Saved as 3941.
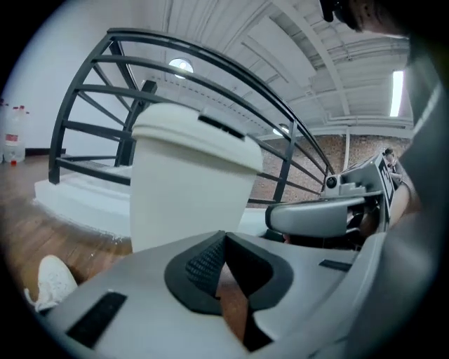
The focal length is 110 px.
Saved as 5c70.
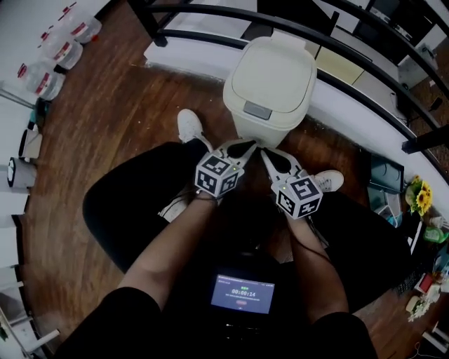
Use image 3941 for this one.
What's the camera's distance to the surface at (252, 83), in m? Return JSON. {"answer_m": 0.542}
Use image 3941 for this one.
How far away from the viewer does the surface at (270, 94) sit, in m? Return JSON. {"answer_m": 0.613}
